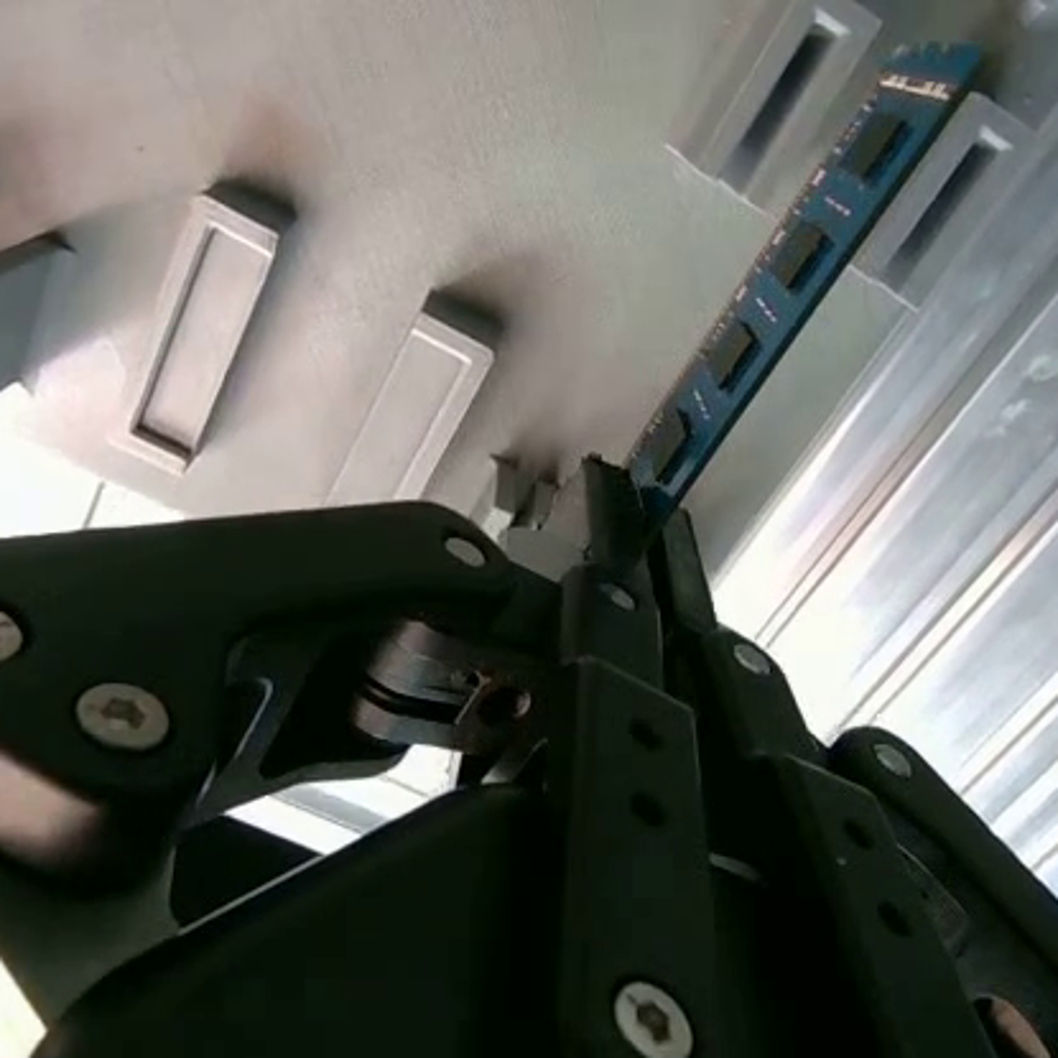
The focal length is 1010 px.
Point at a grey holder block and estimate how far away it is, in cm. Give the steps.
Location: (225, 256)
Endpoints: (147, 458), (248, 193)
Span in pixels = √((248 − 147)² + (458 − 193)²) = 284 px
Physical span ≈ 6.0 cm
Depth = focal length × physical span / span in pixels = 1010 × 6.0 / 284 = 21.3 cm
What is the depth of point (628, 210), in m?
0.203
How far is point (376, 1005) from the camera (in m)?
0.066
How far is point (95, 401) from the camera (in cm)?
22.4
